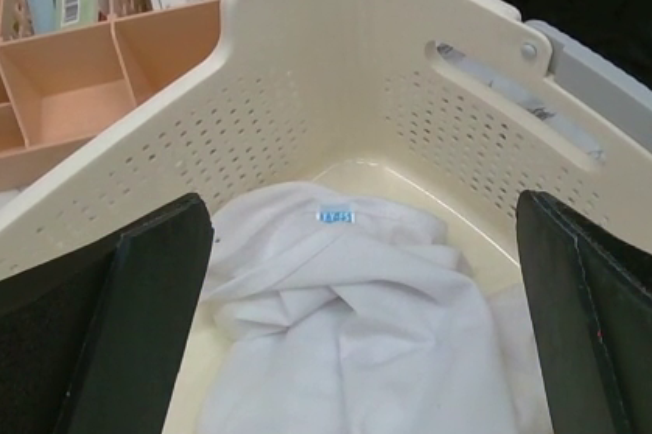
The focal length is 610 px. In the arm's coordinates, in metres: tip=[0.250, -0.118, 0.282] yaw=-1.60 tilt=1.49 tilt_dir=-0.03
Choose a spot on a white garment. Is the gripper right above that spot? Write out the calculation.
White garment: at (360, 385)
Spot straight below the gripper: (384, 395)
Error right in the picture: about -0.013 m
Error up in the picture: about 0.007 m
Picture right, in the arm's axes = (cos(yaw), sin(yaw)) = (cos(-1.60), sin(-1.60)) = (-0.029, -1.000)
Picture up, in the arm's axes = (-sin(yaw), cos(yaw)) = (1.000, -0.029)
Move = error right * picture right + error up * picture up = -0.013 * (-0.029, -1.000) + 0.007 * (1.000, -0.029) = (0.007, 0.013) m
Target = tip + move = (0.250, -0.118) + (0.007, 0.013) = (0.257, -0.105) m
Length of the move = sqrt(0.007^2 + 0.013^2) = 0.015 m
Lined up (within 0.02 m)? 0.015 < 0.02, so yes
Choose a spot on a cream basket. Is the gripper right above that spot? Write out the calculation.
Cream basket: at (329, 86)
Spot straight below the gripper: (384, 395)
Error right in the picture: about -0.034 m
Error up in the picture: about 0.180 m
Picture right, in the arm's axes = (cos(yaw), sin(yaw)) = (cos(-1.60), sin(-1.60)) = (-0.029, -1.000)
Picture up, in the arm's axes = (-sin(yaw), cos(yaw)) = (1.000, -0.029)
Move = error right * picture right + error up * picture up = -0.034 * (-0.029, -1.000) + 0.180 * (1.000, -0.029) = (0.181, 0.029) m
Target = tip + move = (0.250, -0.118) + (0.181, 0.029) = (0.431, -0.089) m
Length of the move = sqrt(0.181^2 + 0.029^2) = 0.183 m
Lined up (within 0.02 m)? 0.183 >= 0.02, so no
